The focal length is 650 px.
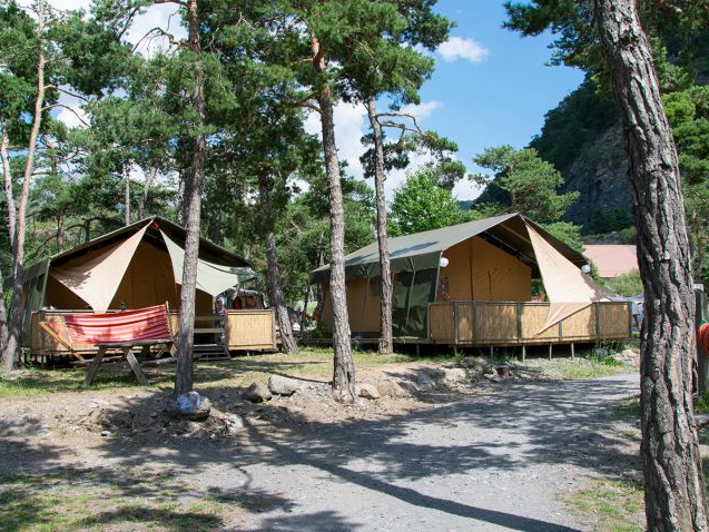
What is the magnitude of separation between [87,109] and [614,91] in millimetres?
11128

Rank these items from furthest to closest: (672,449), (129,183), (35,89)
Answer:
(129,183), (35,89), (672,449)

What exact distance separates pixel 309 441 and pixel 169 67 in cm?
530

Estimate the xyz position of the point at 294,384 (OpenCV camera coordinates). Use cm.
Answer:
(-88, 174, 958)

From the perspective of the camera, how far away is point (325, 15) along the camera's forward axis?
9026mm

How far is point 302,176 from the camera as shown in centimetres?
1515

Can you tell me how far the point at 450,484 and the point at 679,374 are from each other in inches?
91.8

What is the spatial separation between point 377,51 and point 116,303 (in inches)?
415

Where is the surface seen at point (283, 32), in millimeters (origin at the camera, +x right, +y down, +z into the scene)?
(-1129, -3692, 10326)

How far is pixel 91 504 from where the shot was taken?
16.5 feet

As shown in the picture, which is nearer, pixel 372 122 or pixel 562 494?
pixel 562 494

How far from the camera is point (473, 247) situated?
60.4 feet

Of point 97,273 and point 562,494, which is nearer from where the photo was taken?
point 562,494

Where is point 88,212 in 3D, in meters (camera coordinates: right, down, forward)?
(-10.57, -2.14, 25.78)

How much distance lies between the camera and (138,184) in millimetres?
28001

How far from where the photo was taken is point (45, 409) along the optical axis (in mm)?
8099

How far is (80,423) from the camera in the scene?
7.92 metres

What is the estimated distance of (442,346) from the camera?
15475mm

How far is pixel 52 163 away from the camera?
1707 centimetres

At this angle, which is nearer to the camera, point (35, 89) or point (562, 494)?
point (562, 494)

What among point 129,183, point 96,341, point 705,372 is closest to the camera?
point 705,372

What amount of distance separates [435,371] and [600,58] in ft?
19.3

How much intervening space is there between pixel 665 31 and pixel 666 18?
594 millimetres
